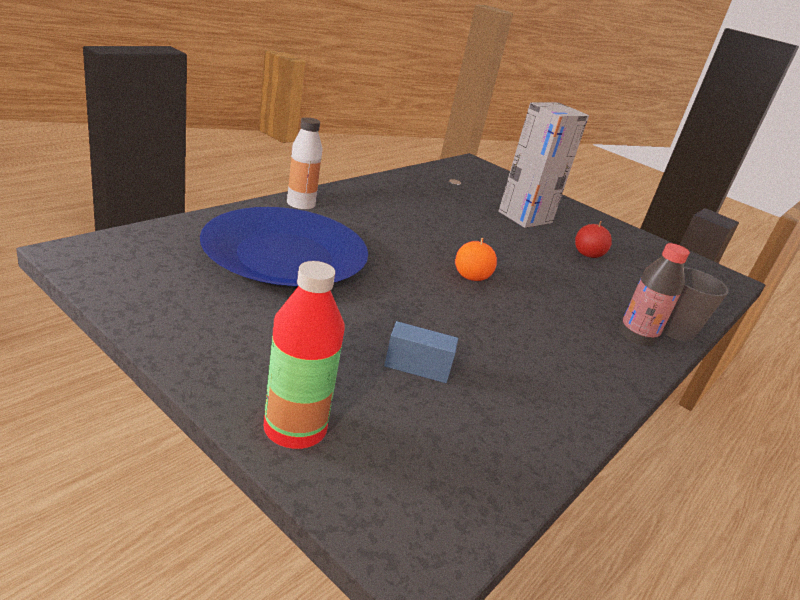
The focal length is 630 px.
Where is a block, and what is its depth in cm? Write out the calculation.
Location: (421, 352)
Edge pixels: (389, 343), (452, 360)
Span in the image = sqrt((452 - 389)^2 + (360 - 343)^2) = 65 px
True span: about 7.2 cm
Depth = focal length * true span / span in the image = 630 * 7.2 / 65 = 69.8 cm
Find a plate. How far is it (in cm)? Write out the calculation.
Location: (281, 244)
Edge pixels: (200, 235), (367, 256)
Span in the image = sqrt((367 - 200)^2 + (256 - 235)^2) = 168 px
True span: about 22.8 cm
Depth = focal length * true span / span in the image = 630 * 22.8 / 168 = 85.5 cm
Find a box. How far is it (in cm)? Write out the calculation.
Location: (542, 163)
Edge pixels: (520, 224), (561, 104)
Span in the image = sqrt((561 - 520)^2 + (224 - 104)^2) = 127 px
True span: about 21.7 cm
Depth = focal length * true span / span in the image = 630 * 21.7 / 127 = 107.6 cm
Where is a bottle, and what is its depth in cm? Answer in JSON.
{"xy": [305, 165], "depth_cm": 100.2}
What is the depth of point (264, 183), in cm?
330.1
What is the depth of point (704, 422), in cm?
224.1
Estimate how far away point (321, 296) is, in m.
0.527
